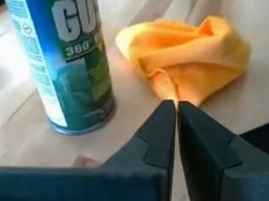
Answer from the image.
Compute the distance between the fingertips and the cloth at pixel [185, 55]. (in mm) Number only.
148
